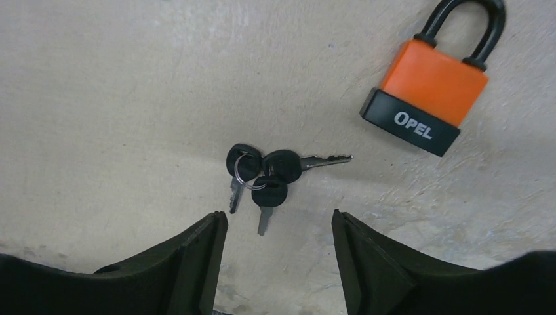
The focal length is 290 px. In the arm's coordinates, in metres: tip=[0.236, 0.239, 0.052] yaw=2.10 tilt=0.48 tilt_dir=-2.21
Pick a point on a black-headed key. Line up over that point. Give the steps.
Black-headed key: at (284, 164)
Where the gripper would land: (290, 185)
Gap right in the image ≈ -0.004 m
Gap up in the image ≈ 0.014 m
Image right, in the arm's axes = (cos(yaw), sin(yaw)) = (cos(2.10), sin(2.10)) = (-0.505, 0.863)
Image up, in the arm's axes = (-sin(yaw), cos(yaw)) = (-0.863, -0.505)
Move = gap right * image right + gap up * image up = -0.004 * (-0.505, 0.863) + 0.014 * (-0.863, -0.505) = (-0.010, -0.011) m
Target = tip + move = (0.236, 0.239) + (-0.010, -0.011) = (0.226, 0.228) m
Distance to move = sqrt((-0.010)^2 + (-0.011)^2) = 0.015 m
Lined up before moving (within 0.02 m)? 0.015 < 0.02, so yes
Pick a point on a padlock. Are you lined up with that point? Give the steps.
Padlock: at (417, 106)
Where the gripper would land: (290, 185)
Gap right in the image ≈ 0.063 m
Gap up in the image ≈ 0.055 m
Image right, in the arm's axes = (cos(yaw), sin(yaw)) = (cos(2.10), sin(2.10)) = (-0.505, 0.863)
Image up, in the arm's axes = (-sin(yaw), cos(yaw)) = (-0.863, -0.505)
Move = gap right * image right + gap up * image up = 0.063 * (-0.505, 0.863) + 0.055 * (-0.863, -0.505) = (-0.079, 0.027) m
Target = tip + move = (0.236, 0.239) + (-0.079, 0.027) = (0.157, 0.266) m
Distance to move = sqrt((-0.079)^2 + 0.027^2) = 0.083 m
Lined up (within 0.02 m)? 0.083 >= 0.02, so no
